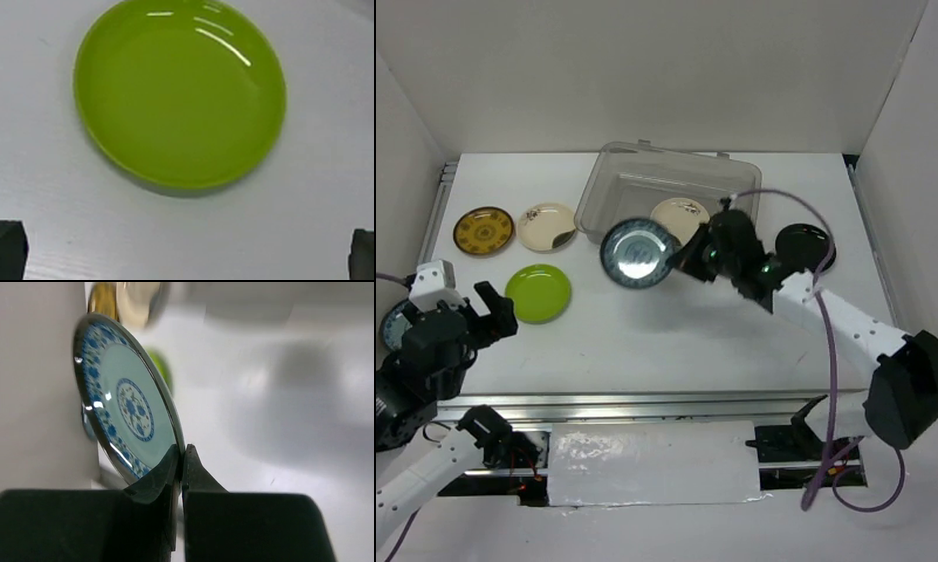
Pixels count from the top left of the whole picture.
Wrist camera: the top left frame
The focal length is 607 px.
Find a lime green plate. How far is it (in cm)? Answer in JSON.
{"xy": [180, 86], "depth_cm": 43.3}
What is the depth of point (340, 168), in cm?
44.7
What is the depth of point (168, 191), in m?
0.412
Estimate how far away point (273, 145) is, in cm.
42.8
